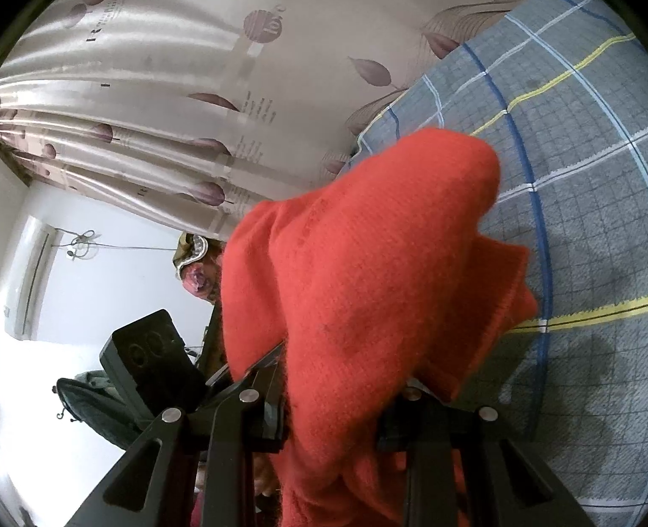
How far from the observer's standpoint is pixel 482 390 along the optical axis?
0.465 ft

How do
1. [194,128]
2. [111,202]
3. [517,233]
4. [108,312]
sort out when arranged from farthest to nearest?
[108,312]
[111,202]
[194,128]
[517,233]

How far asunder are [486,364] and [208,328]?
1159mm

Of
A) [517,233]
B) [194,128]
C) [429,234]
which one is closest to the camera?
[429,234]

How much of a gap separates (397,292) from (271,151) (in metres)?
0.673

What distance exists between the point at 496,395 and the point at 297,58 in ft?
1.871

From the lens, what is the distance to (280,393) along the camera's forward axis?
8.4 centimetres

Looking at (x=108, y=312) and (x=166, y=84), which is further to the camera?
(x=108, y=312)

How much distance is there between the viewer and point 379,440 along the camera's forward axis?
0.068 meters

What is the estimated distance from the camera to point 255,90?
0.457 m

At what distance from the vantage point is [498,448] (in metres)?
0.048

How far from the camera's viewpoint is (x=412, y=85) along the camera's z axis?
406 millimetres

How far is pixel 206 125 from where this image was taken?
55.0cm

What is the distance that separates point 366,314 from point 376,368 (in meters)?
0.017

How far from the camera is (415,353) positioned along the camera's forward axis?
7.3cm

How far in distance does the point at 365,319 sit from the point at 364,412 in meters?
0.029

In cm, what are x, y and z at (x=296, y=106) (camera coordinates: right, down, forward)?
(-6.2, -34.9, 50.3)

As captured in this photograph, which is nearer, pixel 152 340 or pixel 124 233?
pixel 152 340

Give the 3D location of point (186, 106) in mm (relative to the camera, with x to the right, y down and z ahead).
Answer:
(-330, -383, 485)

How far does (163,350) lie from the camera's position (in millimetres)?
156

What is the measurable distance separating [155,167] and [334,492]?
1.026m

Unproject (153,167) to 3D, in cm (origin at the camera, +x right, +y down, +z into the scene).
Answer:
(-62.2, -35.8, 76.5)

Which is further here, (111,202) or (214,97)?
(111,202)
